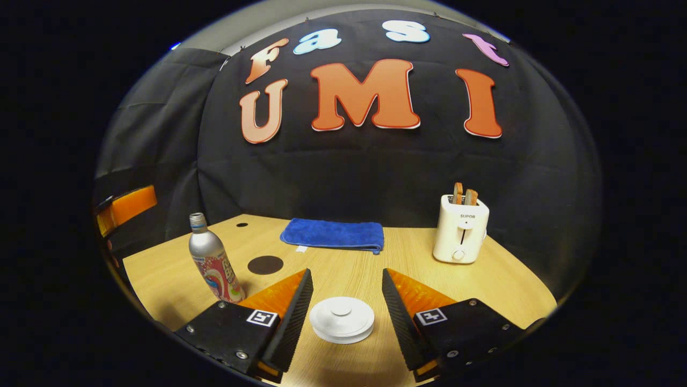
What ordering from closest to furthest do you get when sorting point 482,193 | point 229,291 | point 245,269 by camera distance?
point 229,291 → point 245,269 → point 482,193

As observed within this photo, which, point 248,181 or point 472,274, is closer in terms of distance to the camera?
point 472,274

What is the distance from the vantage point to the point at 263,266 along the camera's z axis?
0.35m

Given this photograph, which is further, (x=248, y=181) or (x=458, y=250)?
(x=248, y=181)

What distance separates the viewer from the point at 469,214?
0.28 metres

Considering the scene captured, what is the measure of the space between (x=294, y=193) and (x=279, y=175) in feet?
0.34

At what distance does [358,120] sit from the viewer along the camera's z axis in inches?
18.79

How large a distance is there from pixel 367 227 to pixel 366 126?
0.37 meters

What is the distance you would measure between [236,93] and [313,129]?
564 mm

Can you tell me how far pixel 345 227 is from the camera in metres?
0.56

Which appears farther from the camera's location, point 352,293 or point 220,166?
point 220,166

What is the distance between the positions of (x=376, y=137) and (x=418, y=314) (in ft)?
1.66

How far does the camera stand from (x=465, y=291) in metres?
0.22

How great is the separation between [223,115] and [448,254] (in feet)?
3.75

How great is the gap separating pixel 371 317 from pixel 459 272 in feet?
0.86

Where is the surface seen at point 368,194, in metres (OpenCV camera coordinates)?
(0.078, -0.014, 0.553)

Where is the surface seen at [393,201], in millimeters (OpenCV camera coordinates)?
(158, 10, 537)

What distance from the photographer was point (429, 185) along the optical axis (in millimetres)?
483

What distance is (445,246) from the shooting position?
12.85 inches

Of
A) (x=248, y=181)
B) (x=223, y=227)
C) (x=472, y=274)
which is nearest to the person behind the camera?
(x=472, y=274)

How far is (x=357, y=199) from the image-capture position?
569 mm

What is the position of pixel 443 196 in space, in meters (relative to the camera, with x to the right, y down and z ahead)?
(0.294, -0.007, 0.450)

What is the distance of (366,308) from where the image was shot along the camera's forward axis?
167mm
